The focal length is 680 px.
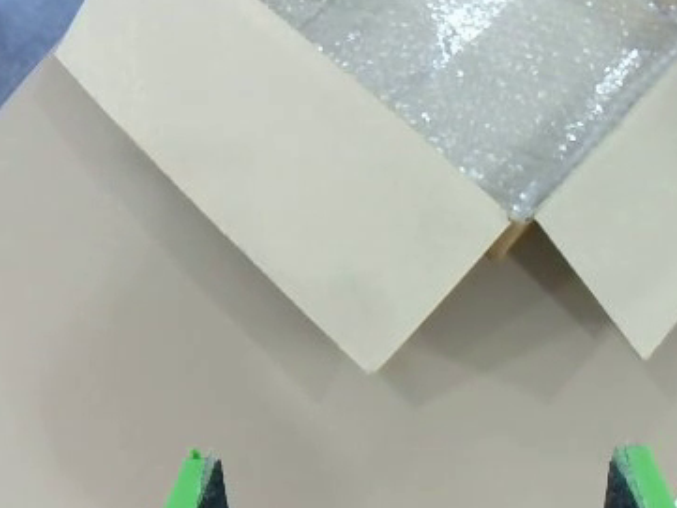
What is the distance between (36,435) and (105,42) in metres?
0.291

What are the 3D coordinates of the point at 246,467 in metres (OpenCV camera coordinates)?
(-0.064, 0.144, 0.444)

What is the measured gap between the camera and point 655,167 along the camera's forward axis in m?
0.363

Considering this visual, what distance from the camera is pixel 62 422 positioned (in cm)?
46.2

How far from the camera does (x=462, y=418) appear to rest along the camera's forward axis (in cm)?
43.8

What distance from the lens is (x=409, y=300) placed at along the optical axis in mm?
386

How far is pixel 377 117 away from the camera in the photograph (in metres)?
0.377

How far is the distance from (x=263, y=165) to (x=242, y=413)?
0.168 meters

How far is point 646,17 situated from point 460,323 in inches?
11.25

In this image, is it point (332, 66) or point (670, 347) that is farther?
point (670, 347)

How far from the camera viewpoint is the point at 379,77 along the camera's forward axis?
485 millimetres

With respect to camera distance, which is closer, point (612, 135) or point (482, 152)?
point (612, 135)

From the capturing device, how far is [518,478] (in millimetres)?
426

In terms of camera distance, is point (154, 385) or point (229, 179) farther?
point (154, 385)

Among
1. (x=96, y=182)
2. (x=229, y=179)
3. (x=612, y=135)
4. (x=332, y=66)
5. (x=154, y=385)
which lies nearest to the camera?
(x=612, y=135)

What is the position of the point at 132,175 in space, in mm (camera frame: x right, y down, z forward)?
(-156, -60, 497)

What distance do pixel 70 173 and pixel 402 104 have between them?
260mm

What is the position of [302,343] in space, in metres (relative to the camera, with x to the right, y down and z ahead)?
(-0.024, 0.061, 0.458)

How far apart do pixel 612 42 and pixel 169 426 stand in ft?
1.422

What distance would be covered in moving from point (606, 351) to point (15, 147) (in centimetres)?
48.1

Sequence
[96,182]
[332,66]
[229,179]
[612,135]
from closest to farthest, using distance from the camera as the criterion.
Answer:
[612,135] < [332,66] < [229,179] < [96,182]

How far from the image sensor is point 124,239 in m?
0.487

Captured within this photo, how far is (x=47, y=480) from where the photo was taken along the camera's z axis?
45.4cm
